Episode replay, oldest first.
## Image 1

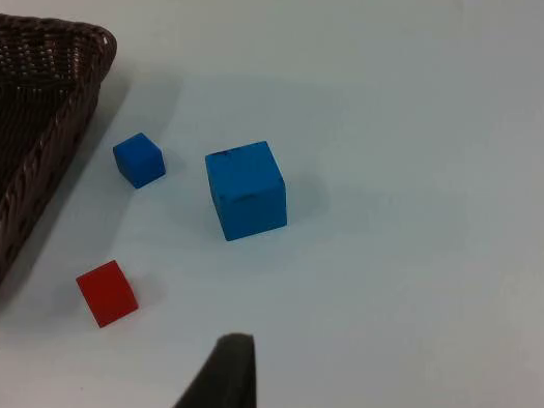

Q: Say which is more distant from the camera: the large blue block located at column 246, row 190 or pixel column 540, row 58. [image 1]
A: Pixel column 540, row 58
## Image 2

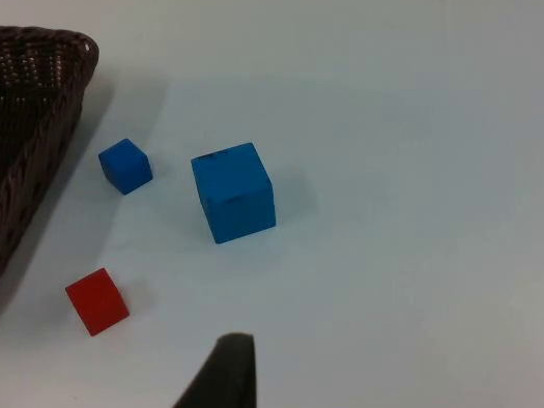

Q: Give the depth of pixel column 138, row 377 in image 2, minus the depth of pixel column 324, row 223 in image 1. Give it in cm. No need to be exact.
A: -7cm
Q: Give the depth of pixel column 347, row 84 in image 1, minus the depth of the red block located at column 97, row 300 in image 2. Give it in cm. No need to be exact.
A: 17cm
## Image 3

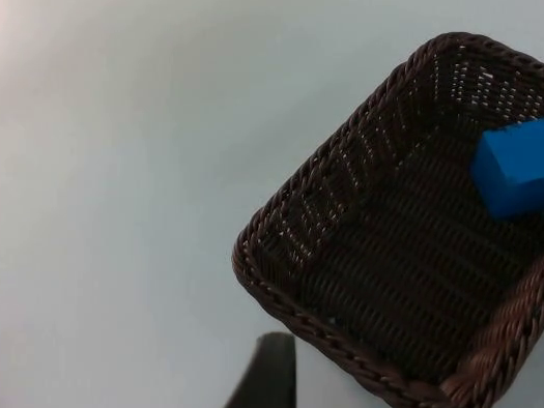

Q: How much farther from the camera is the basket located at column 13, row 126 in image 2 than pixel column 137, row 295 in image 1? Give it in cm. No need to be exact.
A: 11cm
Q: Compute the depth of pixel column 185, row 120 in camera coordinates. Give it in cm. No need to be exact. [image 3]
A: Approximately 59cm
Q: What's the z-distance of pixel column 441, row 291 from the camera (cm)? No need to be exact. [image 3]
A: Approximately 46cm
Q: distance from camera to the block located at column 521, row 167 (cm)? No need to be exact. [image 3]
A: Approximately 45cm
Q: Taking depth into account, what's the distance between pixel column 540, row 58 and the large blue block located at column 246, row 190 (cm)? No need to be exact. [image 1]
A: Approximately 35cm
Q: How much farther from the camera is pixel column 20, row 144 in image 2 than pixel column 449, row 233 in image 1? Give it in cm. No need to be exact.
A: 8cm
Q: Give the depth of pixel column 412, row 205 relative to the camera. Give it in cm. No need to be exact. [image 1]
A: Approximately 50cm
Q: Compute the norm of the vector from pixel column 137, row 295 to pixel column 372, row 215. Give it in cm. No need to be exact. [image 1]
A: Approximately 19cm
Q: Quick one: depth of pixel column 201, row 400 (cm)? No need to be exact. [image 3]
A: Approximately 44cm
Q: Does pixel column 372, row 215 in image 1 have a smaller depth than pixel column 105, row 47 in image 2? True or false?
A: True
